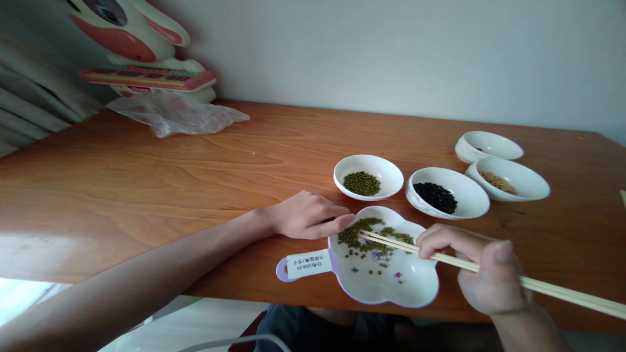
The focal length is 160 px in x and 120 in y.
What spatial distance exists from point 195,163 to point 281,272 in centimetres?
31.8

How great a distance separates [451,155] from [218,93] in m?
0.73

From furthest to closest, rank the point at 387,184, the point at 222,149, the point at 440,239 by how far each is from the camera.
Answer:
the point at 222,149 → the point at 387,184 → the point at 440,239

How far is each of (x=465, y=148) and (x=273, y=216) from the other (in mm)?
423

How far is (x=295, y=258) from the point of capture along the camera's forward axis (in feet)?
0.62

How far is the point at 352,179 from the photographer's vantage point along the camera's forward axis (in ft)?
0.98

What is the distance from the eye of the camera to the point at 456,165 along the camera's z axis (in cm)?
34.9

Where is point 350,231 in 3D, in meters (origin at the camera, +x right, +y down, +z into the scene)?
(0.060, 0.115, 0.238)

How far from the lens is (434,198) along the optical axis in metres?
0.26

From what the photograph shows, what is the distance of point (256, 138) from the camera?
403 millimetres

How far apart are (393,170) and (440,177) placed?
0.10m

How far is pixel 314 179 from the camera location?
0.32m

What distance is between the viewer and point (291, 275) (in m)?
0.18

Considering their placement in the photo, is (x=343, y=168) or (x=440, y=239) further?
(x=343, y=168)

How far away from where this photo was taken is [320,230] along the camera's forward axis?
0.20m

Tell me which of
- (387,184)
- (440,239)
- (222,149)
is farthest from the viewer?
(222,149)

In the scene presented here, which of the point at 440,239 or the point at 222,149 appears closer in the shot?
the point at 440,239

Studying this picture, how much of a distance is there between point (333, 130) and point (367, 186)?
0.24 m

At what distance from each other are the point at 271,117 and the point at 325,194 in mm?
350

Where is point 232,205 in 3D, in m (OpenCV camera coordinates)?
(-0.137, 0.068, 0.282)

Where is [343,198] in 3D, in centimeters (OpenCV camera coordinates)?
(6.0, 5.6, 29.4)

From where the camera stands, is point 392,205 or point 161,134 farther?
point 161,134

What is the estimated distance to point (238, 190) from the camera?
0.989 feet
